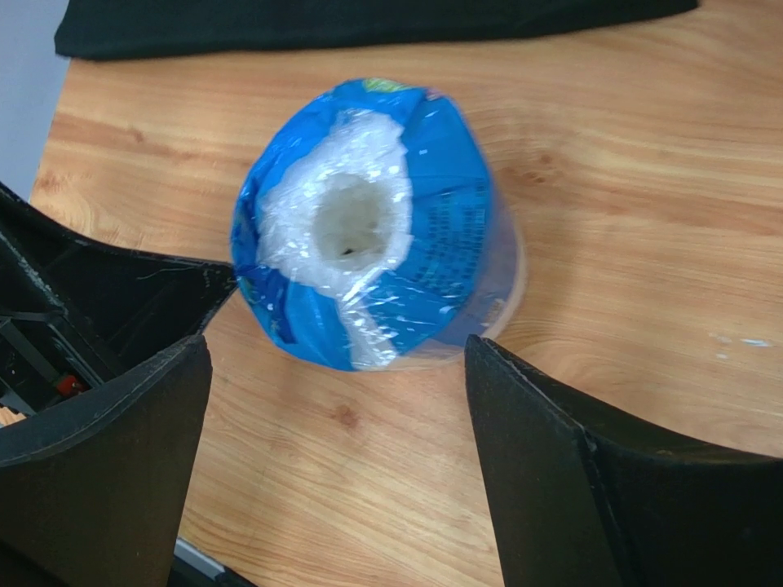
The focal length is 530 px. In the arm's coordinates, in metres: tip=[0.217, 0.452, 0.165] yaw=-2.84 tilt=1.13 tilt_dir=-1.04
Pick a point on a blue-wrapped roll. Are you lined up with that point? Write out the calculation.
Blue-wrapped roll: pixel (373, 226)
Going straight down, the gripper lands at: (382, 359)
Gap right in the image ≈ 0.000 m
Gap up in the image ≈ 0.046 m
Image right, in the arm's axes = (cos(yaw), sin(yaw)) = (cos(-2.84), sin(-2.84)) = (-0.955, -0.297)
Image up, in the arm's axes = (-sin(yaw), cos(yaw)) = (0.297, -0.955)
Move = gap right × image right + gap up × image up = 0.000 × (-0.955, -0.297) + 0.046 × (0.297, -0.955) = (0.014, -0.044) m
New position = tip + move = (0.217, 0.452) + (0.014, -0.044) = (0.231, 0.408) m
Length of the move = √(0.014² + (-0.044)²) = 0.046 m
Lined up (within 0.02 m)? 0.046 ≥ 0.02, so no
